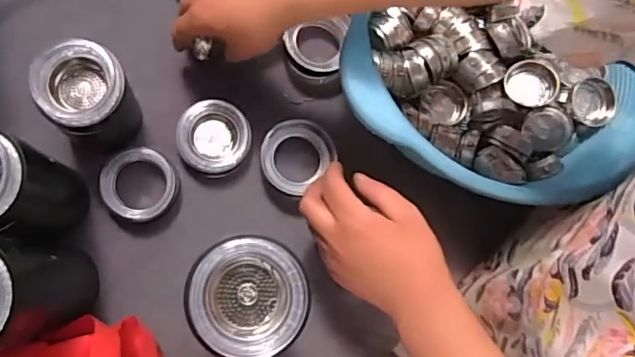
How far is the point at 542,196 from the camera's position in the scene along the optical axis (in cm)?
41.4

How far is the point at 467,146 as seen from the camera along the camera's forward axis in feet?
1.600

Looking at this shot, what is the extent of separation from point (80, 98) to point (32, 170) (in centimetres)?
7.3

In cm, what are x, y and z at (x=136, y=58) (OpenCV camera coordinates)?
(-20.3, -13.4, 56.4)

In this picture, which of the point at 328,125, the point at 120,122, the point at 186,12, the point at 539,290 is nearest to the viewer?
the point at 539,290

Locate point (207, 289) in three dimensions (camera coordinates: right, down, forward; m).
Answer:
(-0.060, 0.060, 0.283)

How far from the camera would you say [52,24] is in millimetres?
515

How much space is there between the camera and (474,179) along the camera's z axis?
0.413m

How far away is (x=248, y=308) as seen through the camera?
0.984 feet

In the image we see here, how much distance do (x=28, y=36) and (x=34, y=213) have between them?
23.1cm

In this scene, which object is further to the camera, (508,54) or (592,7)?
(508,54)

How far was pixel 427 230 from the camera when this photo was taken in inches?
14.73

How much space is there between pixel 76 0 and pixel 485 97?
0.424 metres

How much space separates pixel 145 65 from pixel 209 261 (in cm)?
35.7

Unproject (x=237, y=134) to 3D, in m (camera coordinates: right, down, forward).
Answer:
(-0.075, -0.041, 0.478)

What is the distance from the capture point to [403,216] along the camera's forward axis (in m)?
0.381

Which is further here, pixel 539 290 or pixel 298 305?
pixel 539 290

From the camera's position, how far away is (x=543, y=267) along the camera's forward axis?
1.276ft

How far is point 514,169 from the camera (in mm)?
471

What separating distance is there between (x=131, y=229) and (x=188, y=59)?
0.171m

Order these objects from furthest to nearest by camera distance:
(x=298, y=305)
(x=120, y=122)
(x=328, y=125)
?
(x=328, y=125) > (x=120, y=122) > (x=298, y=305)

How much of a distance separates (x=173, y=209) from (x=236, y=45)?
16.3cm

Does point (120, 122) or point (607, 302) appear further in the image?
point (120, 122)
